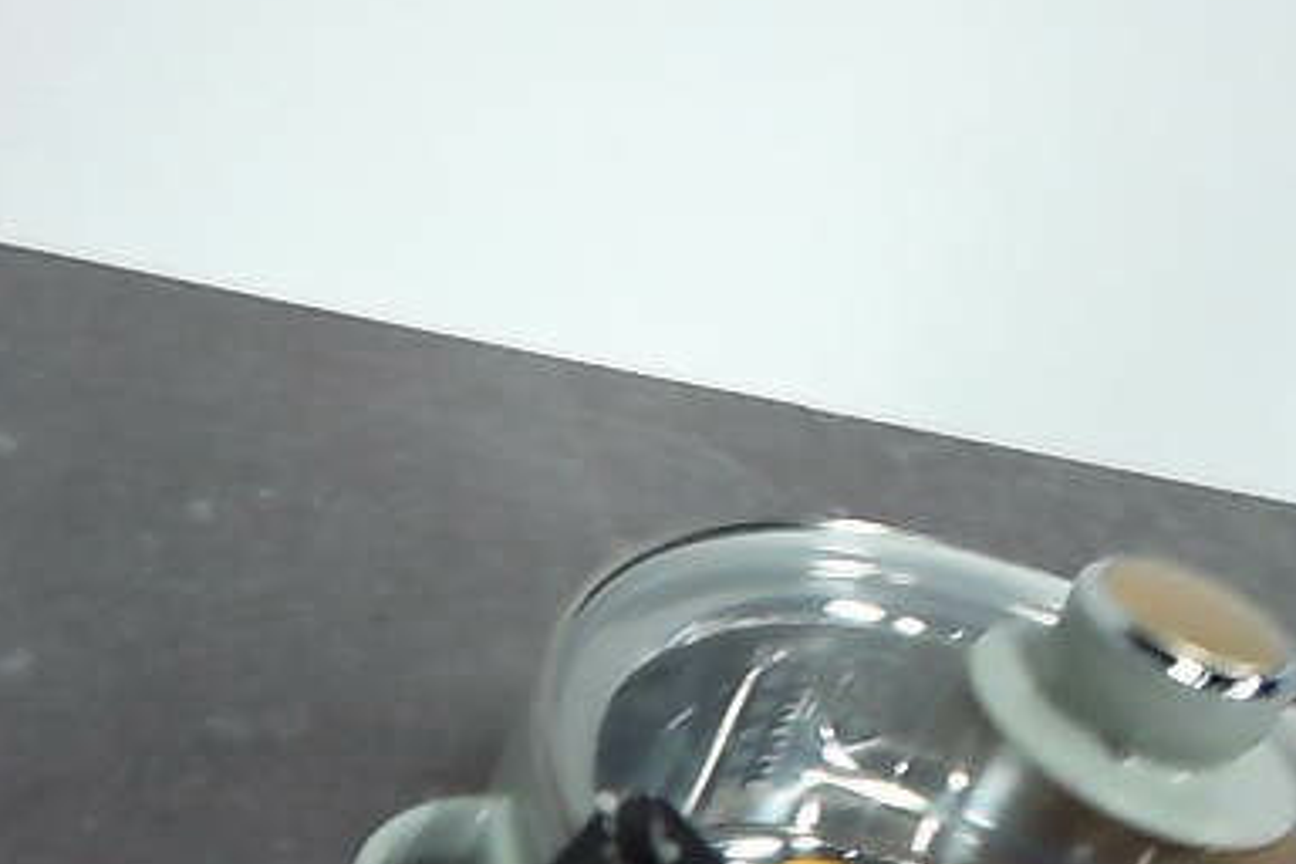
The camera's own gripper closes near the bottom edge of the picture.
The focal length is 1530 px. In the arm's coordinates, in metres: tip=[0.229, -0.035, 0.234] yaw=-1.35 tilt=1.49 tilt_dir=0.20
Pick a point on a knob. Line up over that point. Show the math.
Knob: at (1176, 663)
Where the gripper would land: below the image
Error right in the image ~ 0.114 m
Error up in the image ~ 0.141 m
Image right, in the arm's axes = (cos(yaw), sin(yaw)) = (cos(-1.35), sin(-1.35)) = (0.219, -0.976)
Image up, in the arm's axes = (-sin(yaw), cos(yaw)) = (0.976, 0.219)
Move = error right * image right + error up * image up = 0.114 * (0.219, -0.976) + 0.141 * (0.976, 0.219) = (0.163, -0.080) m
New position = tip + move = (0.229, -0.035) + (0.163, -0.080) = (0.392, -0.115) m
Length of the move = sqrt(0.163**2 + (-0.080)**2) = 0.182 m
Already lined up (within 0.02 m)? 0.182 >= 0.02, so no
